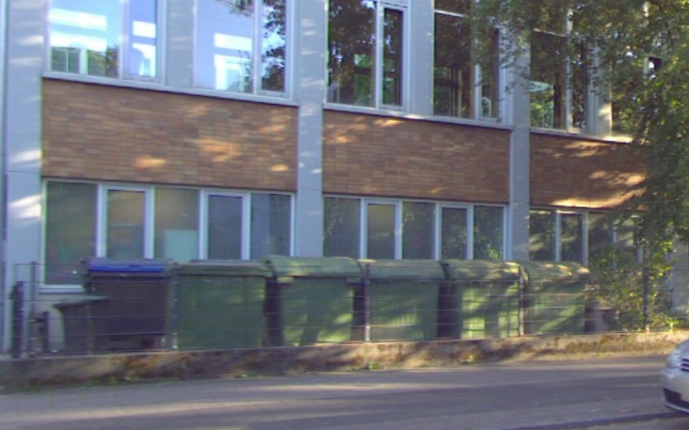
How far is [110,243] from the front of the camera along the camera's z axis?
1442cm

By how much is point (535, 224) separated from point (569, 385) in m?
8.37

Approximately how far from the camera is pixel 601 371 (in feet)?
33.6

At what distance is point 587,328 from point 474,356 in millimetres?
2215

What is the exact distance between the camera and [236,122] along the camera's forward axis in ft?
49.2

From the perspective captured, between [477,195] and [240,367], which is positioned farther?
[477,195]

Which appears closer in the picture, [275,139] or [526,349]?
[526,349]

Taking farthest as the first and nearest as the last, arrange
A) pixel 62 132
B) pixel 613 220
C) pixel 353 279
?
pixel 613 220 → pixel 62 132 → pixel 353 279

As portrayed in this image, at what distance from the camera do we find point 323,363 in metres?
11.0

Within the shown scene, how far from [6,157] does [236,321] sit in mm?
5217

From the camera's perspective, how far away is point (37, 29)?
14228mm

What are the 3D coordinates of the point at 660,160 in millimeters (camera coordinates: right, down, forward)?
(5299, -918, 12878)

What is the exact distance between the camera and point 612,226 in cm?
1584

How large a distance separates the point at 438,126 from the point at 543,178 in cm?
269

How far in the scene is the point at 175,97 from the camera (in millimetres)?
14684

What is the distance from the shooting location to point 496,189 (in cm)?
1676

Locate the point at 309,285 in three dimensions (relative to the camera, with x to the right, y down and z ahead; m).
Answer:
(-0.44, 0.95, 11.29)

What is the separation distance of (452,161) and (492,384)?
299 inches

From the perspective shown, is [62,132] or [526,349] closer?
[526,349]

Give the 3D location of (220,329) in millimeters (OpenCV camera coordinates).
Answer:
(-1550, 1436, 10780)

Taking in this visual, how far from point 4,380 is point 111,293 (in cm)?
324

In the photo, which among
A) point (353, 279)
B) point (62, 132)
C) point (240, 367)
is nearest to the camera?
point (240, 367)

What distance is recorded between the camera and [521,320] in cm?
1251
